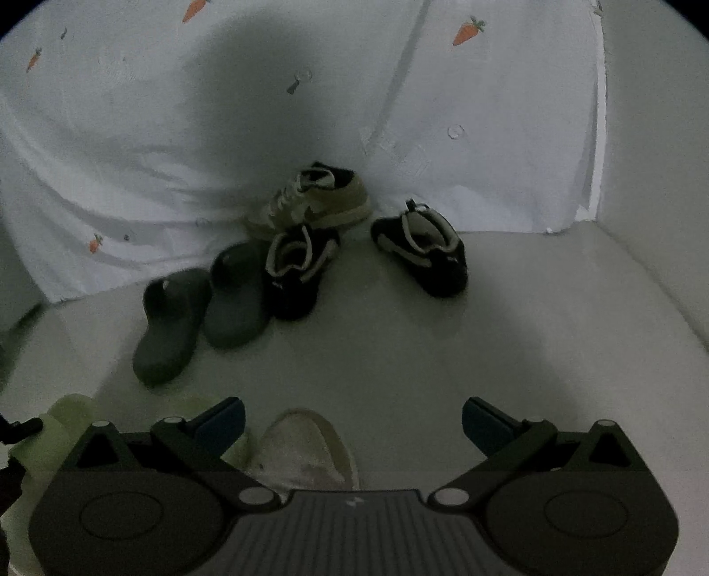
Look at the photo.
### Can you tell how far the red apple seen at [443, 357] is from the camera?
red apple not found

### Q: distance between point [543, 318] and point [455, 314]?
12 centimeters

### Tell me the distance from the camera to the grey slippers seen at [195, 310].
47 centimeters

